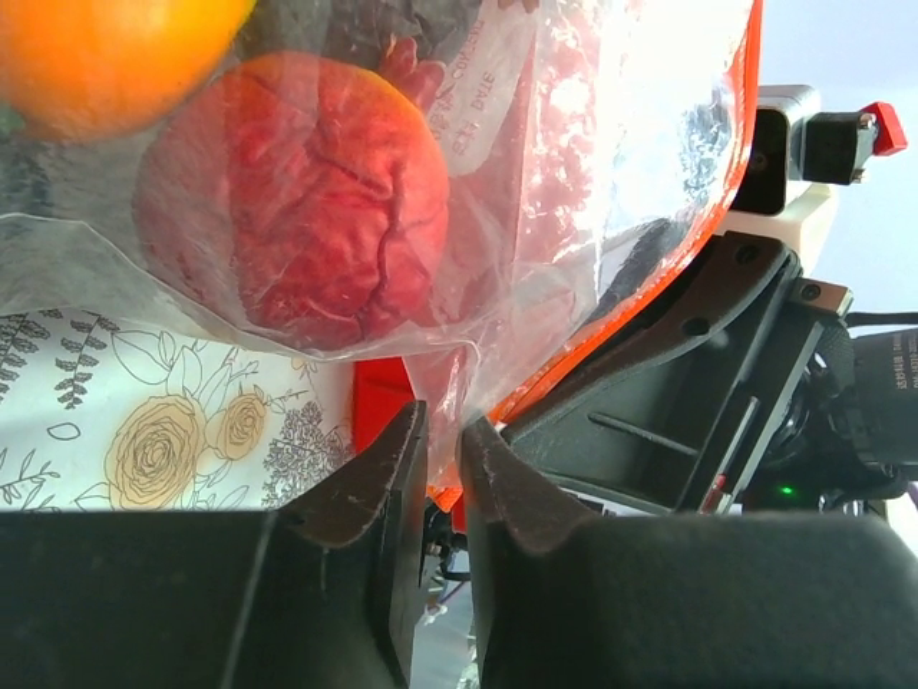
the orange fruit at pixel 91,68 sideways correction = left: 53 millimetres
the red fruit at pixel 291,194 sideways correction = left: 28 millimetres
